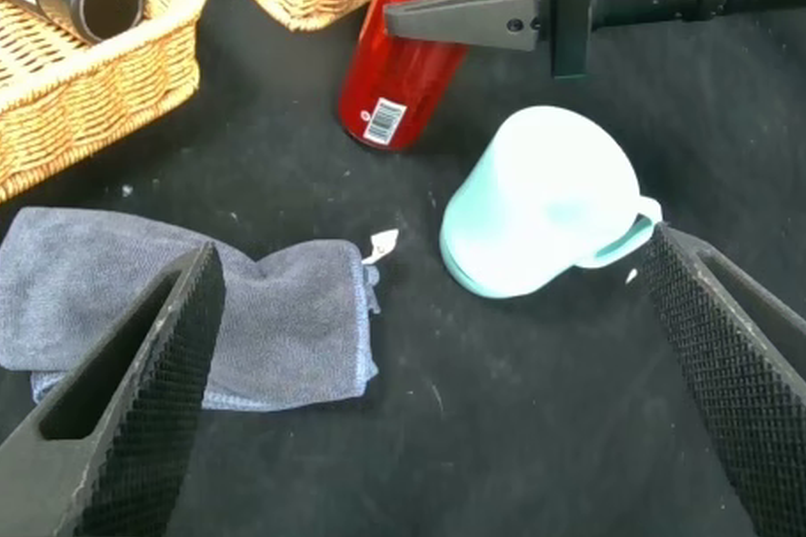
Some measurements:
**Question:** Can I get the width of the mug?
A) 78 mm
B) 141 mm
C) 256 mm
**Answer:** A

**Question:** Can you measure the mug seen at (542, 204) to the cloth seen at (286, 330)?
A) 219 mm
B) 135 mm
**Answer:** B

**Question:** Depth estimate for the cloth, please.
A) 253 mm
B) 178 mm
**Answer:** A

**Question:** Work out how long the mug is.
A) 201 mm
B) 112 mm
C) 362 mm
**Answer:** B

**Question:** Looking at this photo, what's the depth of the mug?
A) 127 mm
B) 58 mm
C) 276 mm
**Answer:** C

